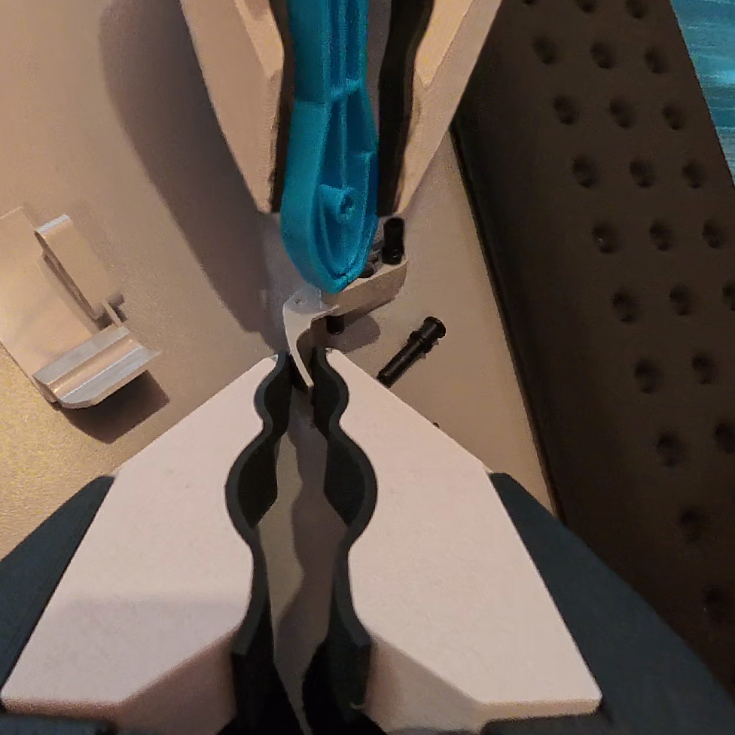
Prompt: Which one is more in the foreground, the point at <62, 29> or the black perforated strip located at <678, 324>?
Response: point at <62, 29>

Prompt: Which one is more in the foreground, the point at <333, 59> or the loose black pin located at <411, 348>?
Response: point at <333, 59>

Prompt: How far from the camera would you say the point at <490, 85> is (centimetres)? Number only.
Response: 20.1

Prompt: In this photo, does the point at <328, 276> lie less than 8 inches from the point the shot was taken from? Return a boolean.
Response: true

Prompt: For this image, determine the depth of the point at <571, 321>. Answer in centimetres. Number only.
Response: 18.3

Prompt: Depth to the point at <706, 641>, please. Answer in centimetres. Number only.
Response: 16.6

